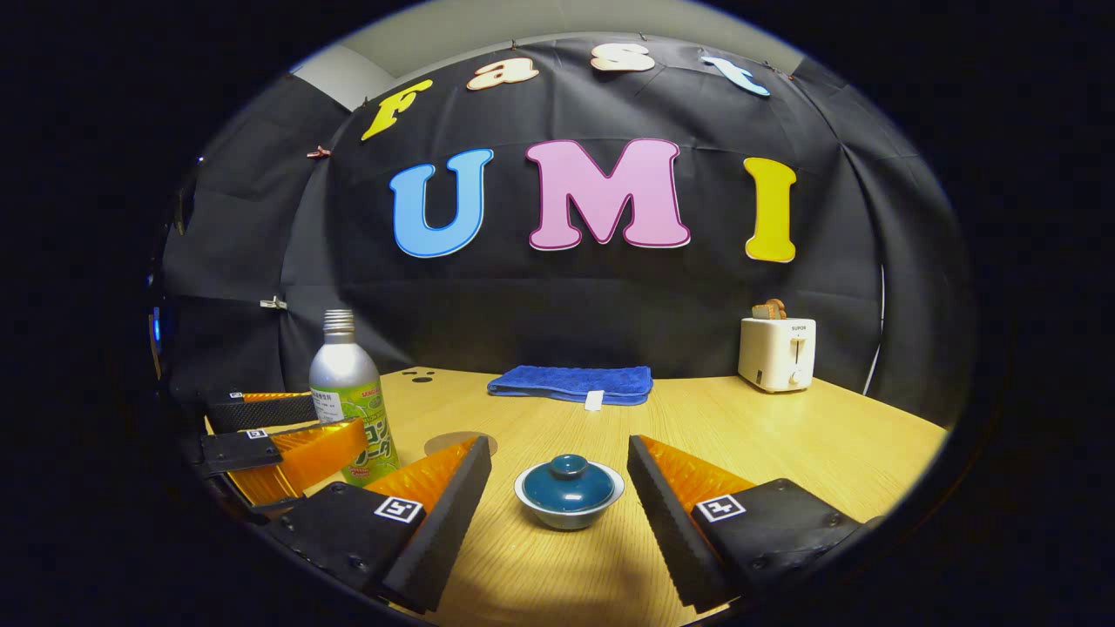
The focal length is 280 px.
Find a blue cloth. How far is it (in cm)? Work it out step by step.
Position in the image: (563, 384)
Edge pixels: (488, 385), (652, 386)
Span in the image = √((652 − 488)² + (386 − 385)²) = 164 px
True span ≈ 36.2 cm
Depth = focal length × true span ÷ span in the image = 280 × 36.2 ÷ 164 = 61.8 cm
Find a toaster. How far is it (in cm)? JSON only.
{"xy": [776, 340], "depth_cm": 43.6}
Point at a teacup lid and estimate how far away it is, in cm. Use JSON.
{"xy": [567, 486], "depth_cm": 15.7}
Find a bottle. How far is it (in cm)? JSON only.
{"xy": [346, 390], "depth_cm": 15.0}
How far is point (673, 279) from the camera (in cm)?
61.9
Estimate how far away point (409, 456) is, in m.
0.277
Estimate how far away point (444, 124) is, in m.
0.574
